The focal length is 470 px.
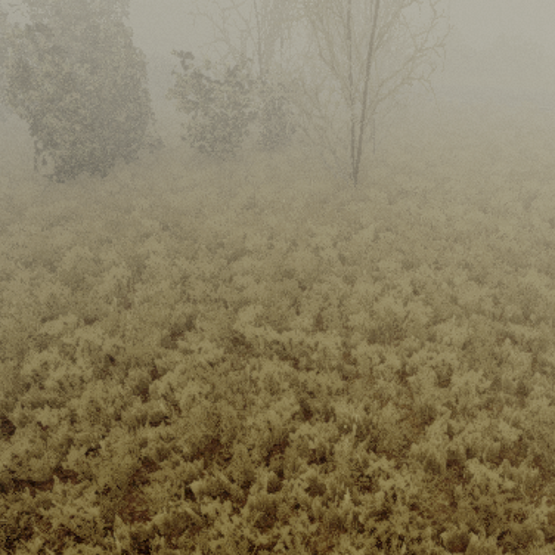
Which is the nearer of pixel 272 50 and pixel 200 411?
pixel 200 411

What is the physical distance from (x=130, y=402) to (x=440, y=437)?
4.71 metres

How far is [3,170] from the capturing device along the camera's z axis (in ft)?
75.0

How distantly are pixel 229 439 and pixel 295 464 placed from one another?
104 centimetres

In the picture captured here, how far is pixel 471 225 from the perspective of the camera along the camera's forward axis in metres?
11.5

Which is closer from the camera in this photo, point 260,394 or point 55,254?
point 260,394

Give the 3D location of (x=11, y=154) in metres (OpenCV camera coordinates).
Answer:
(-12.23, -5.46, 25.61)

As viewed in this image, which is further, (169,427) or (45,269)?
(45,269)

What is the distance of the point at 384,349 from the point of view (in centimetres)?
757

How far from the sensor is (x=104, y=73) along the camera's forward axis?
20.5 metres

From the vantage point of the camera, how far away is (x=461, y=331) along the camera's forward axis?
7286mm

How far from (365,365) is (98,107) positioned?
56.8 feet

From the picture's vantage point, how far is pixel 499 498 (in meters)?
4.30

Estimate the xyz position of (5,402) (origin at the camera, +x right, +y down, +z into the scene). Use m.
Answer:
(-4.09, 1.97, 7.68)

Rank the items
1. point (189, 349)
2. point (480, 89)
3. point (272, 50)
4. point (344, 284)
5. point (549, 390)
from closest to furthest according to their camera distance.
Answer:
point (549, 390) → point (189, 349) → point (344, 284) → point (272, 50) → point (480, 89)

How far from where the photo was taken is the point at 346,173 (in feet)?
51.4

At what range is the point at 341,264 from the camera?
1056 cm

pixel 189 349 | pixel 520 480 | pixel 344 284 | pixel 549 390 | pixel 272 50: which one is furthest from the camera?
pixel 272 50

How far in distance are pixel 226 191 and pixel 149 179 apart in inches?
132

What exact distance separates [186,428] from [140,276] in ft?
18.8

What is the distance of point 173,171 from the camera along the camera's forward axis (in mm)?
19605

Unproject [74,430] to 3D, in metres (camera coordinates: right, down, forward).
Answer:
(-2.82, 2.19, 6.87)

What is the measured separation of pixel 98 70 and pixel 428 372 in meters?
18.6
